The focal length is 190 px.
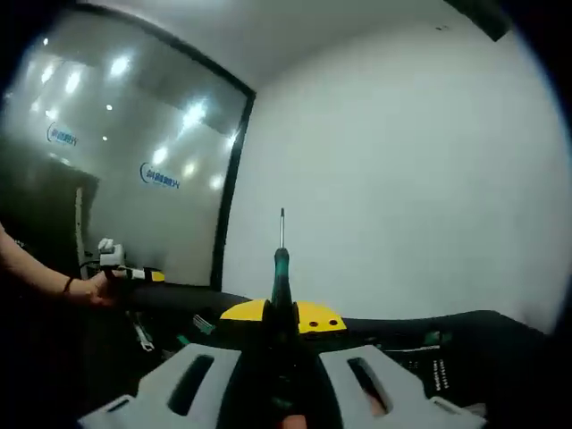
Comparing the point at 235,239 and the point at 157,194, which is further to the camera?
the point at 235,239

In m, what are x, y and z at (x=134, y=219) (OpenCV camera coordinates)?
(-0.710, 0.024, 0.691)

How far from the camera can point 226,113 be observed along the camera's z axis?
118.7 centimetres

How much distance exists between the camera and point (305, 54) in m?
1.08

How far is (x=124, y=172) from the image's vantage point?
65.3cm

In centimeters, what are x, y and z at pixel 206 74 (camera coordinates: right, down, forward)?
(-57.9, -104.9, 104.3)

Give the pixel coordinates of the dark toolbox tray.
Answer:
[448, 344]

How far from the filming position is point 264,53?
3.517 feet

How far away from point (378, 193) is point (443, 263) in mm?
333

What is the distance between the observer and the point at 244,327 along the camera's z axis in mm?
73

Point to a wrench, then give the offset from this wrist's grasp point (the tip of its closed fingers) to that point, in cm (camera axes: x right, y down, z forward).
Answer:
(141, 332), offset (-23.0, 12.6, 5.7)

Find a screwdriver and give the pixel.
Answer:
(281, 268)

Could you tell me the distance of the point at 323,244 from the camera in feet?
2.26

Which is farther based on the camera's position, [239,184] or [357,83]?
[239,184]

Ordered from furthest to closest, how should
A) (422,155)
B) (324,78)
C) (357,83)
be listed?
1. (324,78)
2. (357,83)
3. (422,155)

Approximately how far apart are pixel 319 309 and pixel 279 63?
1.67 metres

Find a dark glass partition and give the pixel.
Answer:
[134, 161]

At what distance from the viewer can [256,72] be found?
1252 mm

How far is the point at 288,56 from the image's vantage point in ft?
3.63

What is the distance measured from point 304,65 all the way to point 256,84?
0.48 m

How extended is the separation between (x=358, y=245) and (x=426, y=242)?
238 mm
